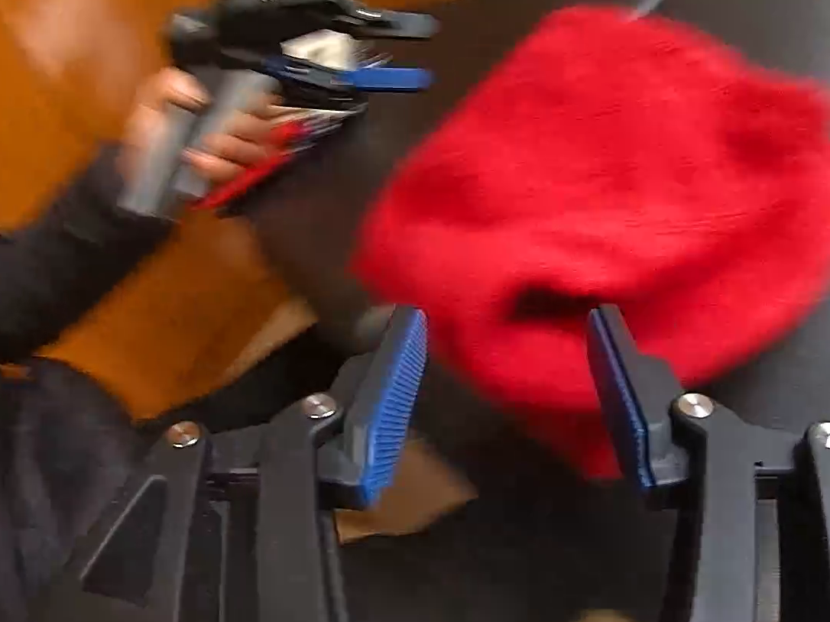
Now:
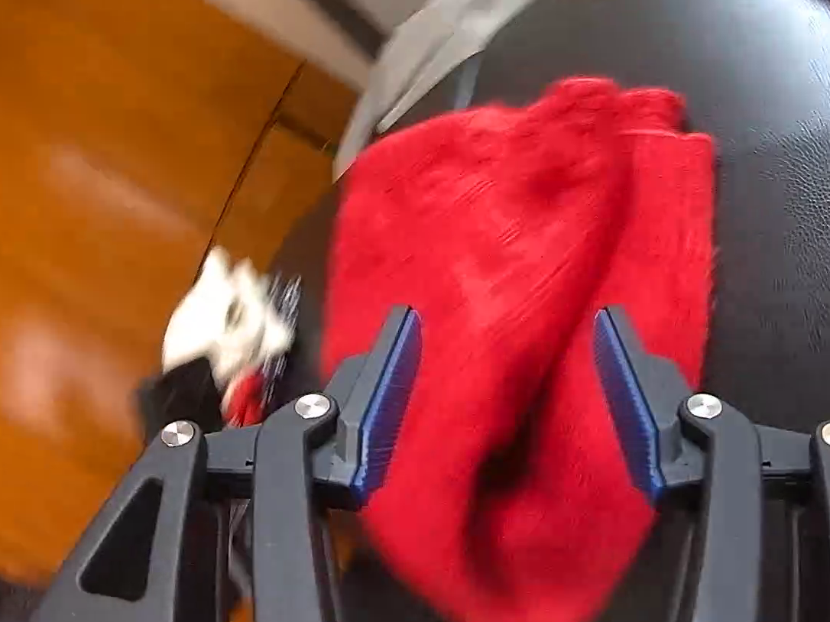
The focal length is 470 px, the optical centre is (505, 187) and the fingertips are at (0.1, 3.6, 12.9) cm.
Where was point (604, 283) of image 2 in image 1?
[757, 249]
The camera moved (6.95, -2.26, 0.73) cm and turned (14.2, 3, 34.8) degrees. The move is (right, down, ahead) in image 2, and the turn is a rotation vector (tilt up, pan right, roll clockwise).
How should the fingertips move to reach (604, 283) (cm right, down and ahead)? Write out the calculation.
Match in image 1: (757, 249)
Lens distortion: too large to triangulate
Estimated depth ≈ 21.2 cm
Right of the camera ≈ 4.6 cm
Down from the camera ≈ 4.5 cm
Offset = (right, down, depth) − fingertips = (4.6, 4.5, 21.2) − (0.1, 3.6, 12.9) = (4.5, 0.9, 8.3) cm
If I closed now, would that point be between the fingertips? no
